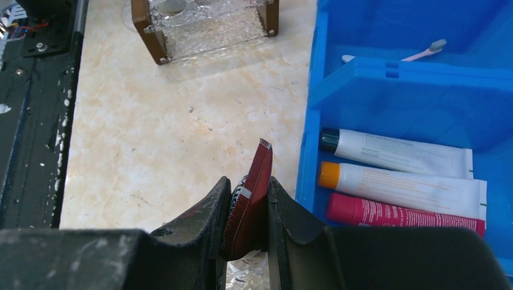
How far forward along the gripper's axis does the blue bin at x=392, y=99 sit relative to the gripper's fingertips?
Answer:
about 4.3 inches
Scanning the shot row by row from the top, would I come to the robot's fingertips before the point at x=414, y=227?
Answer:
yes
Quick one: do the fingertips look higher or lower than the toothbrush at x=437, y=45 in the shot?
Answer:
lower
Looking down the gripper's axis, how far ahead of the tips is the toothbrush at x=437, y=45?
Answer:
about 9.5 inches
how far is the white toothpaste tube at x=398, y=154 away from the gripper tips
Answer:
about 8.0 inches
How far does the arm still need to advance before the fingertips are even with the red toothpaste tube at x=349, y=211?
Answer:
about 1.4 inches
